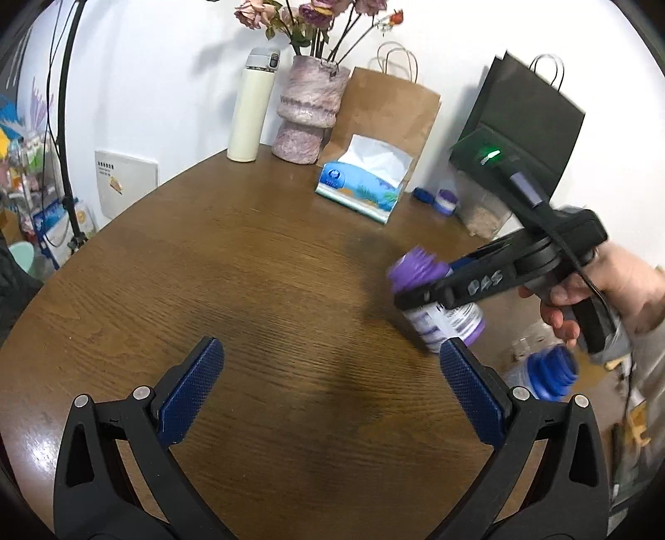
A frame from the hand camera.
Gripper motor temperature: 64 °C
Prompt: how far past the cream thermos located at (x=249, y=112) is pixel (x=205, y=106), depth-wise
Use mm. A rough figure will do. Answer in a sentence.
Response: The distance from the camera to pixel (x=205, y=106) minus the distance to the cream thermos located at (x=249, y=112) comes out to 153 millimetres.

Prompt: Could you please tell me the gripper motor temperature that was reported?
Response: The reported gripper motor temperature is 64 °C.

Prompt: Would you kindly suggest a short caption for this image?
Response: A handheld gripper at work over a wooden table.

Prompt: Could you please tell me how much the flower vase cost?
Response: I'm sorry, but the photo doesn't show what the vase cost.

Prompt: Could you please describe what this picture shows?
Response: A hand at the right holds a black handheld device with a cable over a brown wooden table, where a purple-capped container is tilted near the device and a vase of flowers, a bottle, tissues and paper bags stand near the back.

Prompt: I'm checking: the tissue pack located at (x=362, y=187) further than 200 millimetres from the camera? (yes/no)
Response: yes

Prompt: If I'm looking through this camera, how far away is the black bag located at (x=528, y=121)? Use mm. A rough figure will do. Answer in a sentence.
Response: The black bag located at (x=528, y=121) appears at a camera distance of 351 millimetres.

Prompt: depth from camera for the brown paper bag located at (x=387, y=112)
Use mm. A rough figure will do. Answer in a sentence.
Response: The brown paper bag located at (x=387, y=112) lies at roughly 461 millimetres from the camera.

